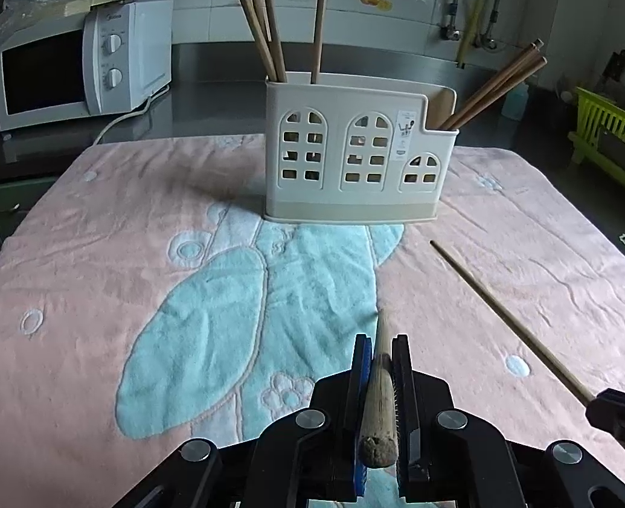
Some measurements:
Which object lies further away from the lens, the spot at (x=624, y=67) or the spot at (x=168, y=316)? spot at (x=624, y=67)
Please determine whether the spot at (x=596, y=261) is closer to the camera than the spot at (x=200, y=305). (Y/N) N
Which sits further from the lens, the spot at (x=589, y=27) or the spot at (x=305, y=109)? spot at (x=589, y=27)
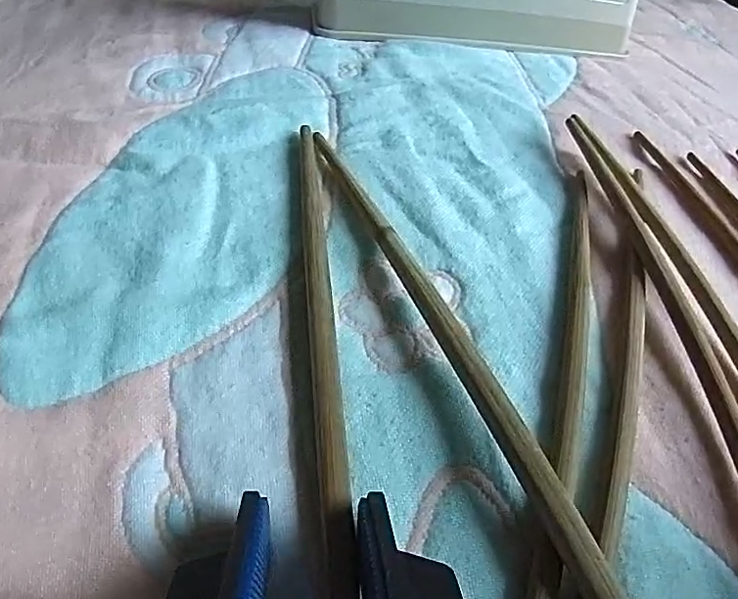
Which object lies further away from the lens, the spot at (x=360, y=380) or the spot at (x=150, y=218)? spot at (x=150, y=218)
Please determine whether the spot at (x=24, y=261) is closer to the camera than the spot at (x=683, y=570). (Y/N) N
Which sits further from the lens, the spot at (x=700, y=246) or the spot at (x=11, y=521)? spot at (x=700, y=246)
